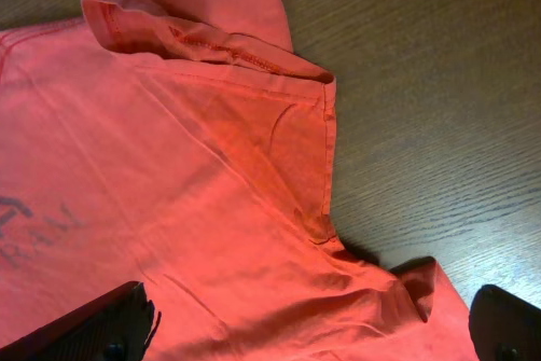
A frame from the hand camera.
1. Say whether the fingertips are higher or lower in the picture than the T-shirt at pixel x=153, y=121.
lower
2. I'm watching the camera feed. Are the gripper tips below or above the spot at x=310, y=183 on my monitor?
below
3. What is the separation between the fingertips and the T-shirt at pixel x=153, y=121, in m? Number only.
0.230
